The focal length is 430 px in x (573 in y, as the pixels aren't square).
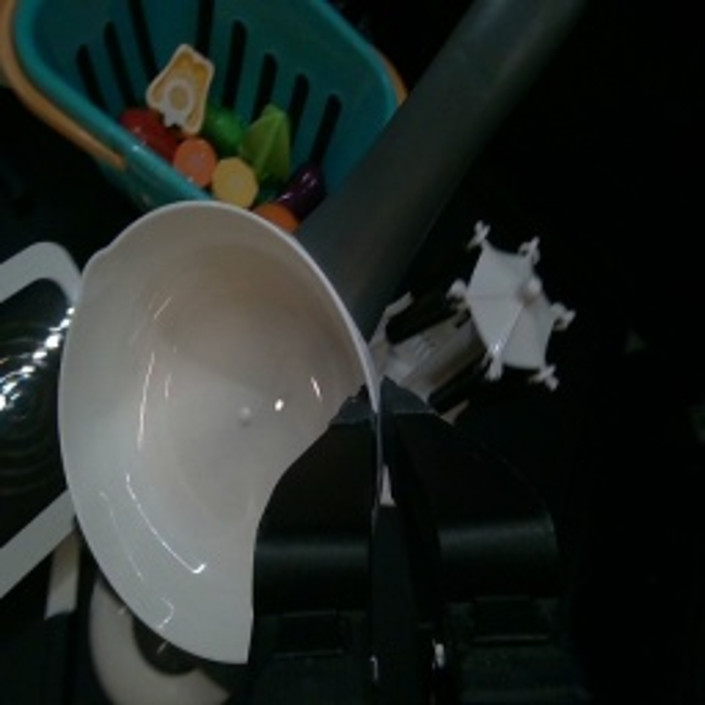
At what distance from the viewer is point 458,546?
7.2 centimetres

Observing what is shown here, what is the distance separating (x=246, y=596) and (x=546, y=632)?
0.12 meters

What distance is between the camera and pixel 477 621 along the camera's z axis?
0.07 m

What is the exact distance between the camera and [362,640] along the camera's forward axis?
70mm

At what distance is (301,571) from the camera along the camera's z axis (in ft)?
0.23

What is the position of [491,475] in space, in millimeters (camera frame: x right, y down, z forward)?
(27, 19, 87)

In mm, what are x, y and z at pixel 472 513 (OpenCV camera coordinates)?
(21, 22, 76)

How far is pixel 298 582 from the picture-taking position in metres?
0.07

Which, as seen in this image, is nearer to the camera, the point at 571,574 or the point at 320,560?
the point at 320,560

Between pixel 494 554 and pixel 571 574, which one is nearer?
pixel 494 554

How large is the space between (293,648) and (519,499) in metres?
0.04

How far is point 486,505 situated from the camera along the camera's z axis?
0.256 feet

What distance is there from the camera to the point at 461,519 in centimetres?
7.5

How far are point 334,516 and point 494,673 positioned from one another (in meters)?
0.03

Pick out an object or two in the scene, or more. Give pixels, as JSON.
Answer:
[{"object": "pan", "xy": [194, 442]}]

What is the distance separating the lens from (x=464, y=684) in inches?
2.59

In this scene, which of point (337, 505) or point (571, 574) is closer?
point (337, 505)
